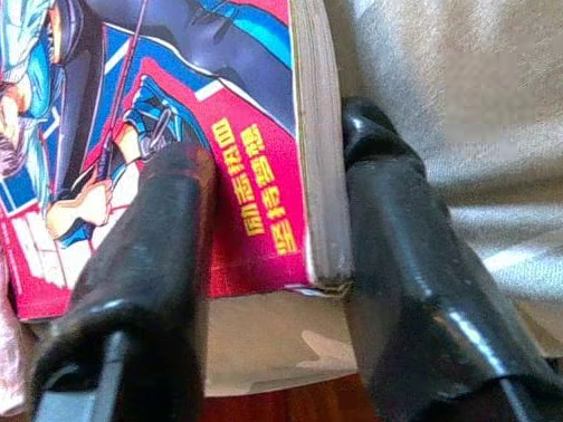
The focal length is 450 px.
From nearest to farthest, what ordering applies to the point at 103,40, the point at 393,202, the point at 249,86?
the point at 393,202, the point at 249,86, the point at 103,40

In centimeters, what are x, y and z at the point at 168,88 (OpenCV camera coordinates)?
(-2.9, -3.1, 11.1)

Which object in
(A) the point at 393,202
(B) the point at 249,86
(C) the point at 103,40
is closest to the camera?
(A) the point at 393,202

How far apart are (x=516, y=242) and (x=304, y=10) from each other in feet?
0.200

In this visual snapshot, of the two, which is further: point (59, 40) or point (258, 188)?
point (59, 40)

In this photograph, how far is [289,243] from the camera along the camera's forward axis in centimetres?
7.9

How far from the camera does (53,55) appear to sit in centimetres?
14.7

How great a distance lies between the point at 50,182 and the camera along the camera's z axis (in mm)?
160

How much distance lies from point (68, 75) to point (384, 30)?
0.342 ft

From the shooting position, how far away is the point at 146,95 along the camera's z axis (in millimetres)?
117

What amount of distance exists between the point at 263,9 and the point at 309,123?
0.028 metres

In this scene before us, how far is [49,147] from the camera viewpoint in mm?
157

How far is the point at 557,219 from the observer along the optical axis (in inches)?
3.26

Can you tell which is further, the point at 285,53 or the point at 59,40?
the point at 59,40

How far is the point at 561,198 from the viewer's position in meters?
0.081

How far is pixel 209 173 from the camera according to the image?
0.083 metres

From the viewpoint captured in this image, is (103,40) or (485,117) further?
(103,40)

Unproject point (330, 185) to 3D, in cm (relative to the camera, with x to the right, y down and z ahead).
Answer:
(0.8, -0.4, 7.6)

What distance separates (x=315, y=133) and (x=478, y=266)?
0.034 metres

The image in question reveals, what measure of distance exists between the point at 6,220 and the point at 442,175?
0.184 m

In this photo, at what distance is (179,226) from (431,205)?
0.037 metres

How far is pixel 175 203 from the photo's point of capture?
0.066 meters

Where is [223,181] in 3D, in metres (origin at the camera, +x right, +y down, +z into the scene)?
(-0.012, -0.006, 0.092)
